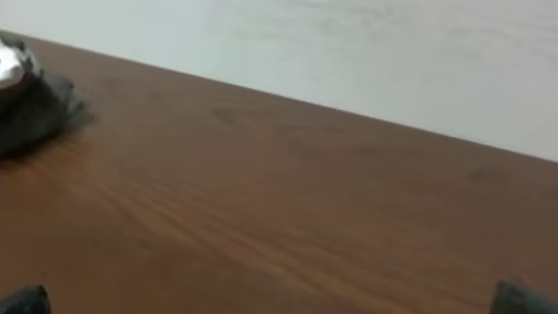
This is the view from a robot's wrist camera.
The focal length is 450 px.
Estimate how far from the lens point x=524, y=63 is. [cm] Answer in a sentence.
The distance between the lens and point x=524, y=63 is 52.6 cm.
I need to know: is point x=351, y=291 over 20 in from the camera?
No
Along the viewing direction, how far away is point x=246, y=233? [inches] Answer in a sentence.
The distance between the lens and point x=246, y=233 is 15.2 in.
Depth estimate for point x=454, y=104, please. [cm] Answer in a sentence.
Along the camera's viewing axis, point x=454, y=104 is 57.8 cm out.
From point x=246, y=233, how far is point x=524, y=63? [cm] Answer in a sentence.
The distance of point x=246, y=233 from point x=524, y=63 is about 38.7 cm.
